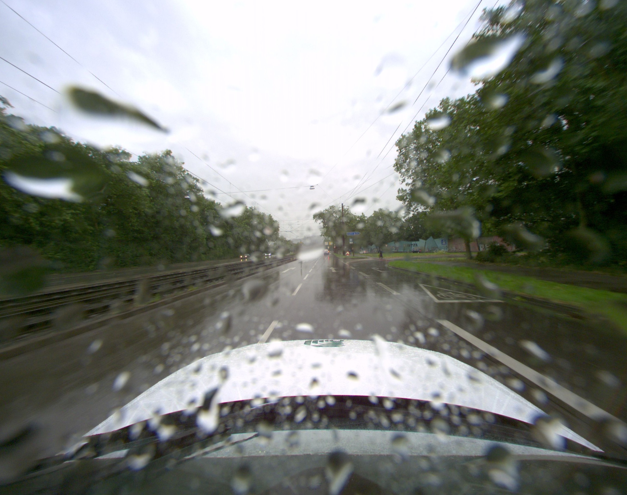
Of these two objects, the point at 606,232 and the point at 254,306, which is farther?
the point at 606,232

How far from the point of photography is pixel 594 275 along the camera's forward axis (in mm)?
11222

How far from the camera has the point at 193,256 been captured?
4909 cm

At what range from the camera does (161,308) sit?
22.6 feet

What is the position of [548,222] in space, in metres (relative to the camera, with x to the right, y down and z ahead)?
(16.75, -1.75, 16.85)

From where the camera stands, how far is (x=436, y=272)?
13453mm

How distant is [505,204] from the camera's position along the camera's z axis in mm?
15962

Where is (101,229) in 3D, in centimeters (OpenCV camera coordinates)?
(-2444, -204, 2881)

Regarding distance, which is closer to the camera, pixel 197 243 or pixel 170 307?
pixel 170 307

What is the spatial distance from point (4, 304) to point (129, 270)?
75.2 ft

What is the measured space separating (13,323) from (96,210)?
29519 millimetres

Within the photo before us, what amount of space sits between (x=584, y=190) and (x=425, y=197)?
38.6ft

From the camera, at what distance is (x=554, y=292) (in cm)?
661

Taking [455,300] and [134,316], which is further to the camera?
[455,300]

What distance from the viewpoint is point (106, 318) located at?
5.35 meters

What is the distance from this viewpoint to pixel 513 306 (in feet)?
20.5

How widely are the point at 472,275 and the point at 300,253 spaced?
3742cm

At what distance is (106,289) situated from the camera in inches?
400

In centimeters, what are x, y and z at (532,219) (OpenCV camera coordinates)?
(1929, -246, 2080)

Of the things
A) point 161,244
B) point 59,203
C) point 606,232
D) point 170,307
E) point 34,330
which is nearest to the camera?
point 34,330

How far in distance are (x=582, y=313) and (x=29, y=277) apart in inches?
1357

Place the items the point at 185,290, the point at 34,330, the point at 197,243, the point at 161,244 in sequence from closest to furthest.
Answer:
the point at 34,330
the point at 185,290
the point at 161,244
the point at 197,243

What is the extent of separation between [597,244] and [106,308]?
20.9 m
